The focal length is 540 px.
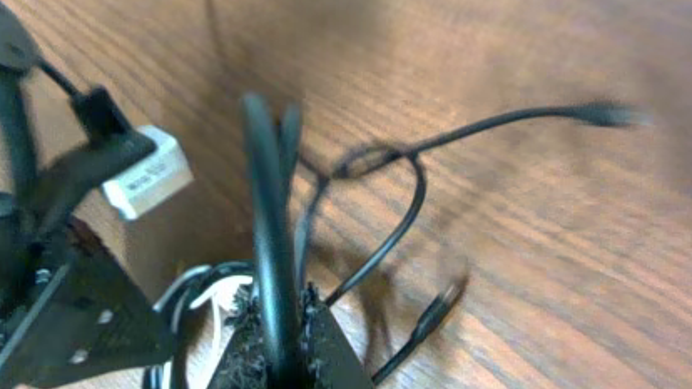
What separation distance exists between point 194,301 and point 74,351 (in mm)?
80

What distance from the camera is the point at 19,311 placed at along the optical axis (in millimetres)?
215

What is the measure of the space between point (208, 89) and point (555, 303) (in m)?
0.23

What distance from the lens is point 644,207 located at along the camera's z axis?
0.856 feet

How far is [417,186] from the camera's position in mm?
293

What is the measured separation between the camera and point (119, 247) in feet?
1.12

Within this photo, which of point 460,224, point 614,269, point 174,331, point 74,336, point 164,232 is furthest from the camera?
point 164,232

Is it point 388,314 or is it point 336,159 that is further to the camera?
point 336,159

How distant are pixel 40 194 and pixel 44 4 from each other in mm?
282

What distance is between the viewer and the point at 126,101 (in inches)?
14.45

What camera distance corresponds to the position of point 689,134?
262 millimetres

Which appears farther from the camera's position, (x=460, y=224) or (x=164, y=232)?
(x=164, y=232)

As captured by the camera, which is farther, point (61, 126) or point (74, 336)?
point (61, 126)

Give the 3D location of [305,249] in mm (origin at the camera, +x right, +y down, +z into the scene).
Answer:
(-24, 30, 303)

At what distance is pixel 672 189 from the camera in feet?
0.85

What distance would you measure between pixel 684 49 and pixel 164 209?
0.957 feet

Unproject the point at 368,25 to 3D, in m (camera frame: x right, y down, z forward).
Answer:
(0.013, -0.101, 0.322)

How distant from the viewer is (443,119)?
29.6cm

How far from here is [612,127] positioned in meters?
0.27

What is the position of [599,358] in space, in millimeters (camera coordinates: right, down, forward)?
(107, 70, 254)

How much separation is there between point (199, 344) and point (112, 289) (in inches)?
3.18

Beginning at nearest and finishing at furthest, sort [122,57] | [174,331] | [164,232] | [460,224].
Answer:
1. [460,224]
2. [174,331]
3. [164,232]
4. [122,57]

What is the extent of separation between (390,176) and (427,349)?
89 millimetres
